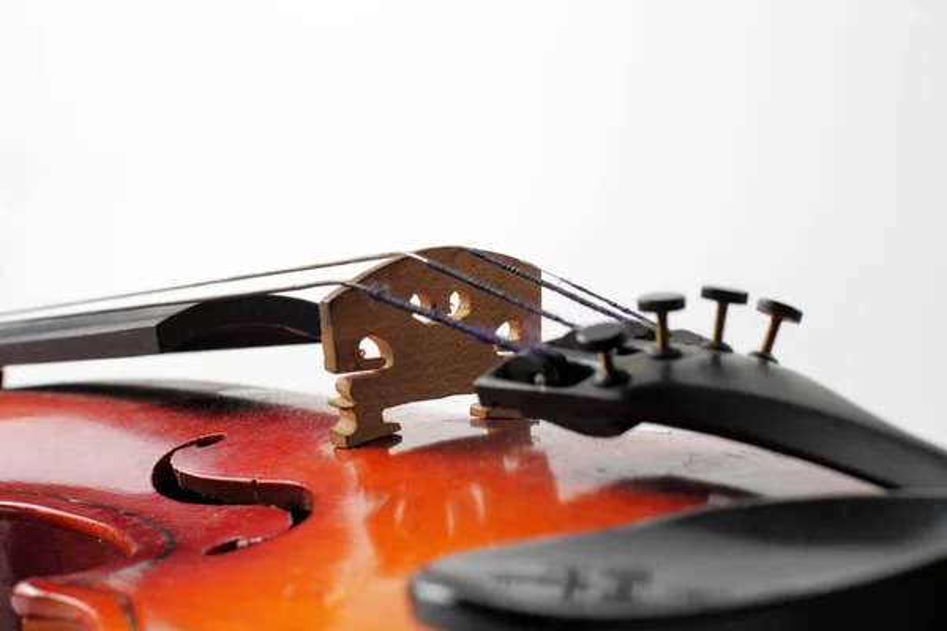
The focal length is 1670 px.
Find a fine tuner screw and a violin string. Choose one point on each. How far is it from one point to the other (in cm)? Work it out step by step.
Fine tuner screw: at (662, 314), depth ≈ 25.6 cm
Violin string: at (553, 286), depth ≈ 31.3 cm
Difference in the image plane ≈ 1.5 cm
Depth difference = 31.3 − 25.6 = 5.7 cm
Straight-line distance = √(difference in the image plane² + depth difference²) = √(1.5² + 5.7²) = 5.9 cm
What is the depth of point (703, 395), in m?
0.250
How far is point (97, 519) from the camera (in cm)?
28.7
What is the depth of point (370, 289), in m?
0.303
